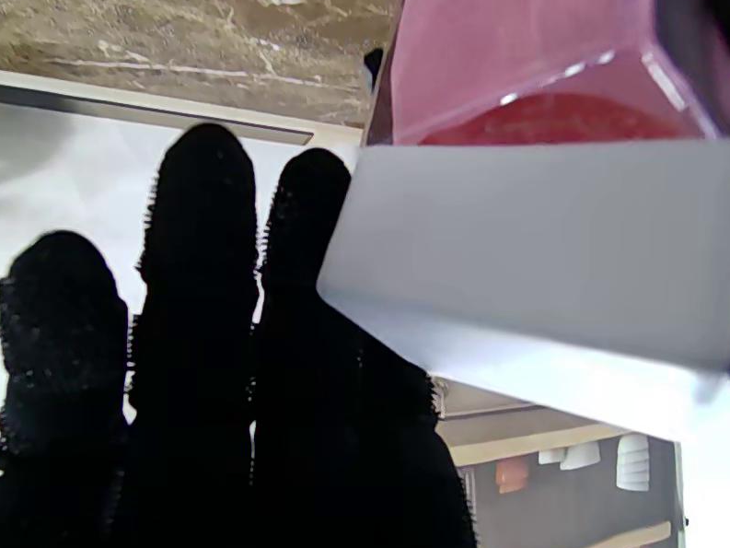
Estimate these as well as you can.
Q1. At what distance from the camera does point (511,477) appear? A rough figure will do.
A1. ~81 cm

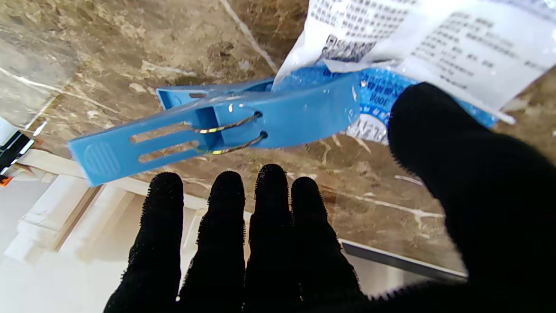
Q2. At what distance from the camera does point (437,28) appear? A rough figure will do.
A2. ~10 cm

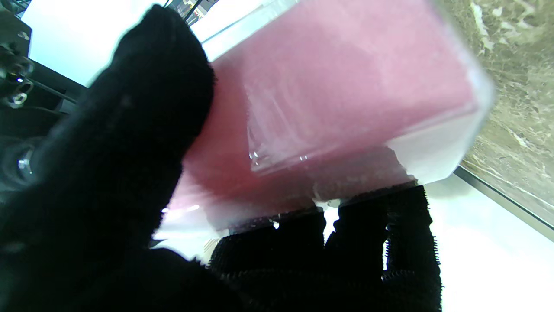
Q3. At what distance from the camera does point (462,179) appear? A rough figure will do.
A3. ~49 cm

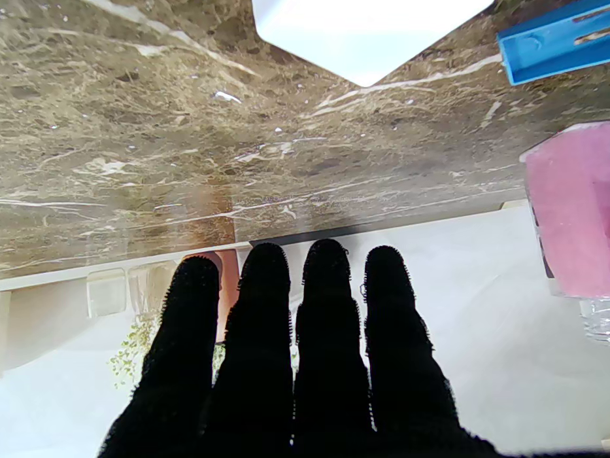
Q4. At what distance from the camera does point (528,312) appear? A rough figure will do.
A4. ~64 cm

